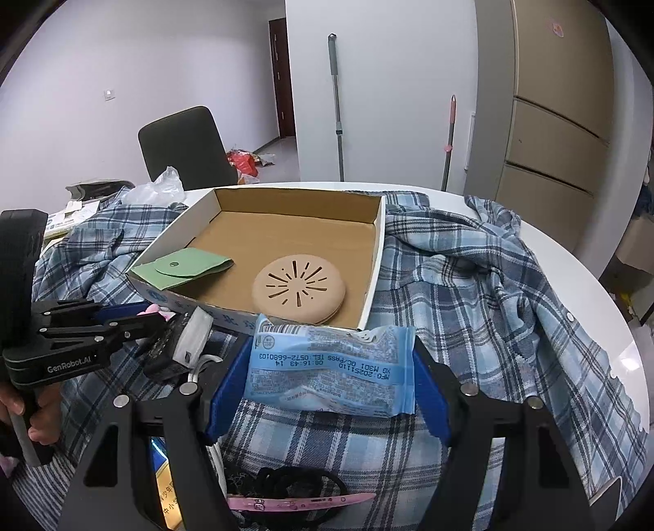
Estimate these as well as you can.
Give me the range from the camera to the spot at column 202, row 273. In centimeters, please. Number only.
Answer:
22.0
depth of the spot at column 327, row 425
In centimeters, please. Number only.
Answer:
14.2
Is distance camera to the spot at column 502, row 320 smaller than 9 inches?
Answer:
Yep.
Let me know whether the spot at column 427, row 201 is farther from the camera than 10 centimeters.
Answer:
Yep.
